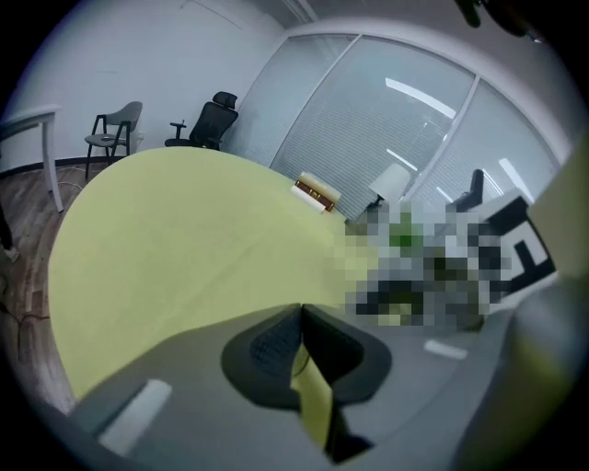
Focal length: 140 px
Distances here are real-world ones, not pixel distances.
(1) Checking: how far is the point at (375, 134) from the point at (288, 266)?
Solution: About 105.2 cm
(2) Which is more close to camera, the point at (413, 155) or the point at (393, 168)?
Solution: The point at (393, 168)
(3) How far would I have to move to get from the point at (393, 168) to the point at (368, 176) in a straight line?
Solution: About 32.7 cm
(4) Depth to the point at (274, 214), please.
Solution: About 32.8 cm
